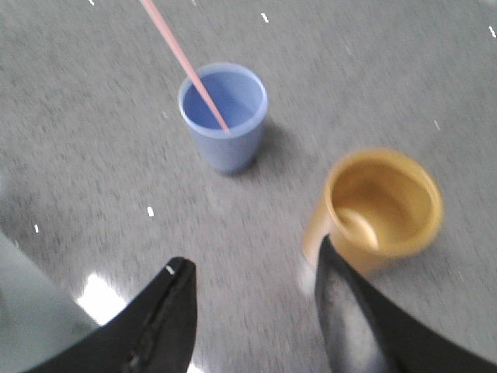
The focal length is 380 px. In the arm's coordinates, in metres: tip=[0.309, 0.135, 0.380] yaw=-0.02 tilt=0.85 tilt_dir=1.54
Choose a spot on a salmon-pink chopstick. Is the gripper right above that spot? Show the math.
Salmon-pink chopstick: pixel (151, 12)
Where the gripper would land: (255, 349)
Error right in the picture ≈ -0.076 m
Error up in the picture ≈ 0.231 m
Picture right, in the arm's axes = (cos(yaw), sin(yaw)) = (cos(-0.02), sin(-0.02)) = (1.000, -0.020)
Picture up, in the arm's axes = (-sin(yaw), cos(yaw)) = (0.020, 1.000)
Move = error right × picture right + error up × picture up = -0.076 × (1.000, -0.020) + 0.231 × (0.020, 1.000) = (-0.071, 0.233) m
Goal = tip + move = (0.309, 0.135) + (-0.071, 0.233) = (0.238, 0.368) m
Length of the move = √((-0.071)² + 0.233²) = 0.244 m
Lined up (within 0.02 m)? 0.244 ≥ 0.02, so no
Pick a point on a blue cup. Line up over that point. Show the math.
Blue cup: pixel (237, 91)
Where the gripper would land: (255, 349)
Error right in the picture ≈ -0.013 m
Error up in the picture ≈ 0.227 m
Picture right, in the arm's axes = (cos(yaw), sin(yaw)) = (cos(-0.02), sin(-0.02)) = (1.000, -0.020)
Picture up, in the arm's axes = (-sin(yaw), cos(yaw)) = (0.020, 1.000)
Move = error right × picture right + error up × picture up = -0.013 × (1.000, -0.020) + 0.227 × (0.020, 1.000) = (-0.008, 0.227) m
Goal = tip + move = (0.309, 0.135) + (-0.008, 0.227) = (0.301, 0.362) m
Length of the move = √((-0.008)² + 0.227²) = 0.227 m
Lined up before moving (within 0.02 m)? 0.227 ≥ 0.02, so no
